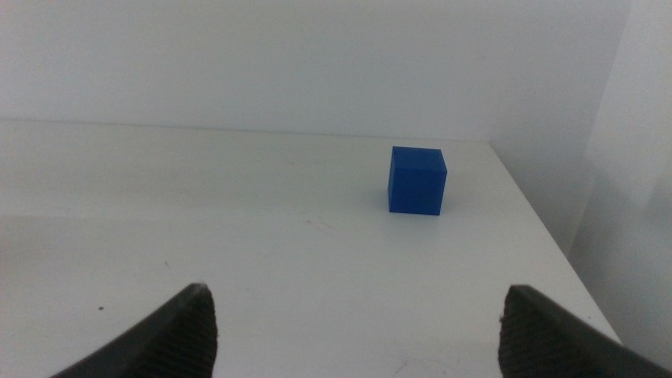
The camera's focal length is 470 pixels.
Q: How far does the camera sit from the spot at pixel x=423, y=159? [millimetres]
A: 469
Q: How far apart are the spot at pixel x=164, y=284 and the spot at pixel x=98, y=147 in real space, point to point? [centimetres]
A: 29.6
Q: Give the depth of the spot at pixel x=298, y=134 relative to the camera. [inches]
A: 25.5
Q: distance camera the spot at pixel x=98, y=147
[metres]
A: 0.583
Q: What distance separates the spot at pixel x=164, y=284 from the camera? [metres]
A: 0.364
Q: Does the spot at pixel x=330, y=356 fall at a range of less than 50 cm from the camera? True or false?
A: True
